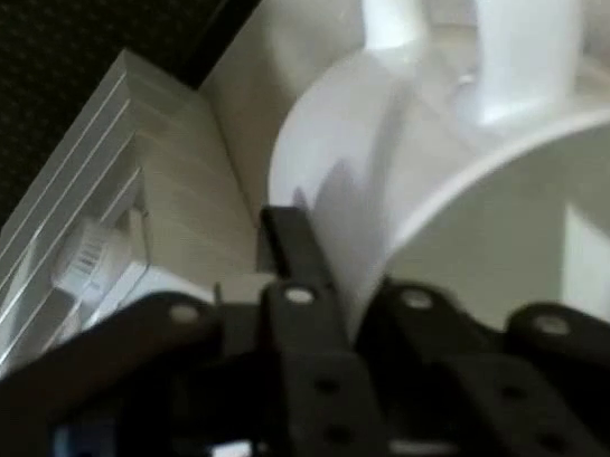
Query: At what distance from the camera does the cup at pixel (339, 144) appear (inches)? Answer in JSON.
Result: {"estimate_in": 6.4}
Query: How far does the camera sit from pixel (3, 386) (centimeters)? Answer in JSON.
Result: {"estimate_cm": 9.9}
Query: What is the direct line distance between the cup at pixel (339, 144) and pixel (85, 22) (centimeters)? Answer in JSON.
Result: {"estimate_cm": 105.8}
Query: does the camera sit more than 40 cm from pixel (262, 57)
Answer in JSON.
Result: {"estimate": true}
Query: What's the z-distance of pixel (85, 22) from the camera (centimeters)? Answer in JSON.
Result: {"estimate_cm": 113.2}
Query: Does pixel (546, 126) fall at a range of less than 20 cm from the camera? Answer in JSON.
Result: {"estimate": true}
